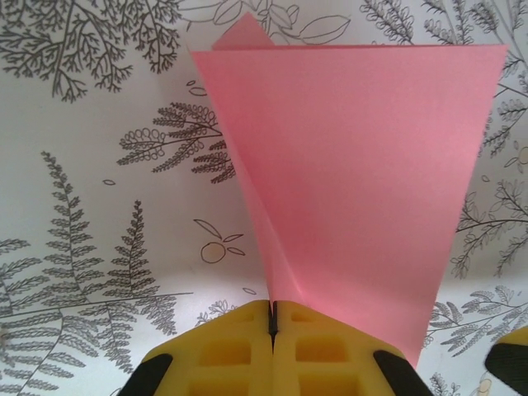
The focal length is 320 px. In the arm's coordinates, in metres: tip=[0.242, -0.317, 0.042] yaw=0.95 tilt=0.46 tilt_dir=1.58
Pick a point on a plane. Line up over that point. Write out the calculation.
Plane: at (363, 165)
Spot straight below the gripper: (244, 278)
Offset right in the picture: about 0.030 m
Offset up in the picture: about 0.042 m
Picture right, in the arm's axes = (cos(yaw), sin(yaw)) = (cos(0.95), sin(0.95)) = (0.582, 0.813)
Picture up, in the arm's axes = (-sin(yaw), cos(yaw)) = (-0.813, 0.582)
Move = offset right * picture right + offset up * picture up = 0.030 * (0.582, 0.813) + 0.042 * (-0.813, 0.582) = (-0.017, 0.049) m
Target = tip + move = (0.242, -0.317) + (-0.017, 0.049) = (0.225, -0.268) m
Distance to move = sqrt((-0.017)^2 + 0.049^2) = 0.052 m
Lined up before the move (within 0.02 m)? 0.052 >= 0.02, so no
